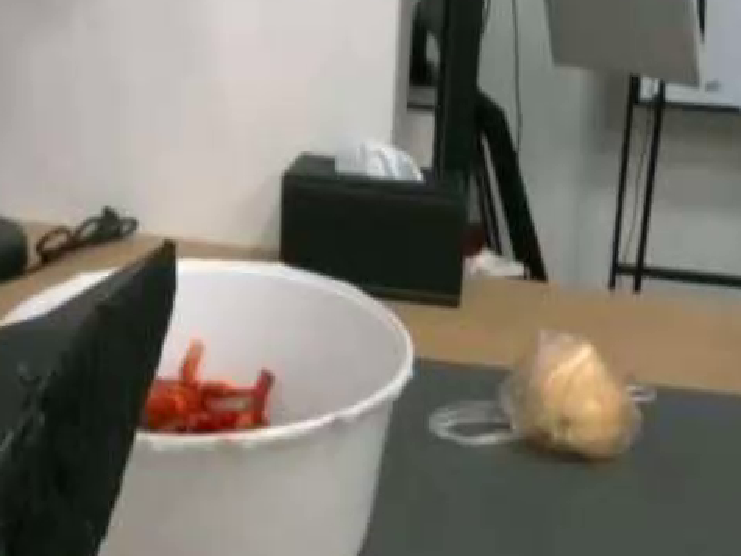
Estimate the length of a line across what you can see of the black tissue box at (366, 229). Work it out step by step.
Real span ≈ 19.0 cm
Edges: (282, 212), (461, 248)
Span in pixels = sqrt((461 - 282)^2 + (248 - 212)^2) = 183 px
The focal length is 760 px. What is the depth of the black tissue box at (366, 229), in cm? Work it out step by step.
Distance = focal length * real span / span in pixels = 760 * 19.0 / 183 = 78.9 cm
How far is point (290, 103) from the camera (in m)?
0.901
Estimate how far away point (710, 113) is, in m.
2.914
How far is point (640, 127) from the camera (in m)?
3.052
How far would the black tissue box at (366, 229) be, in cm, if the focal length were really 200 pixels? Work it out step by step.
Distance = focal length * real span / span in pixels = 200 * 19.0 / 183 = 20.8 cm
